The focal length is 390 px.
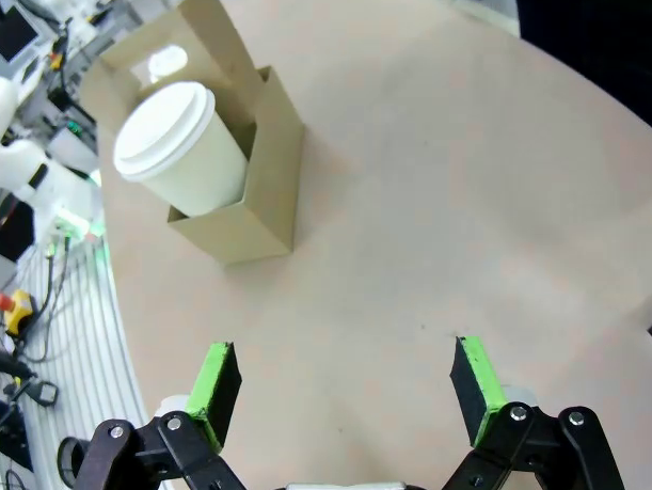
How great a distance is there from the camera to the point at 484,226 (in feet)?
1.041

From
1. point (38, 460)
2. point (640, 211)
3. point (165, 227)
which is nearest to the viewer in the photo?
point (640, 211)

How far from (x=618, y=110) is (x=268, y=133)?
372 millimetres

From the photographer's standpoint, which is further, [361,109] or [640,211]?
[361,109]

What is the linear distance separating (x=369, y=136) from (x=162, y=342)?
315 mm

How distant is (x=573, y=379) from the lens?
0.237 meters

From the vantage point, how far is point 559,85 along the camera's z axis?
35.2 cm

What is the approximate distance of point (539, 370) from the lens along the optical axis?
251 millimetres

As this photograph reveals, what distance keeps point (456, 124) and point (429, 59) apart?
12.0 cm

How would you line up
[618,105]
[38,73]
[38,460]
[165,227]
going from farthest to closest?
[38,73]
[38,460]
[165,227]
[618,105]

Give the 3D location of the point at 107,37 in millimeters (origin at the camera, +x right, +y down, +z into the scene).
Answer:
(-1152, -1094, 1612)

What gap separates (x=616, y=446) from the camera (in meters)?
0.200

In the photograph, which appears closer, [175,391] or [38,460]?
[175,391]

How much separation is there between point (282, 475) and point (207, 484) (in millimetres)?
249

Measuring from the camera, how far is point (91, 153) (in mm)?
2137

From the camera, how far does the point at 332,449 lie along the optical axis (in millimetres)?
279

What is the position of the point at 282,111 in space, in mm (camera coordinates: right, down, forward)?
(-46, -141, 392)

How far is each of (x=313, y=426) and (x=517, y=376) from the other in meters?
0.166

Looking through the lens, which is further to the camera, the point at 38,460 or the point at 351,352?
the point at 38,460

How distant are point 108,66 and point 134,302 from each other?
0.270 m

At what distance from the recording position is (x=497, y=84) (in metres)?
0.381

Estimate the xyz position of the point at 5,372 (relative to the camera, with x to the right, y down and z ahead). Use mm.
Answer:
(-514, 200, 445)

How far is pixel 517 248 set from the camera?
29.9cm
